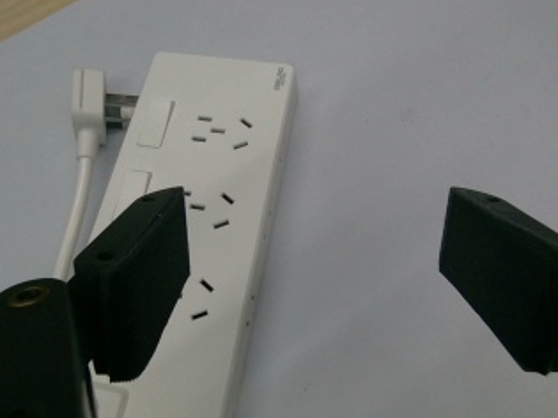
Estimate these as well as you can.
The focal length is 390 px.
The distance from the camera to the white plug at <91, 107> is 21.3 cm.
The white power strip at <208, 236> sits 18.9 cm from the camera.
The vector from the white power strip at <208, 236> to the white plug at <91, 107> has a length of 10.0 cm.
The distance from the camera to pixel <505, 224> is 8.3 cm.
The straight-line distance between pixel <112, 78> and pixel <0, 255> is 12.8 cm.
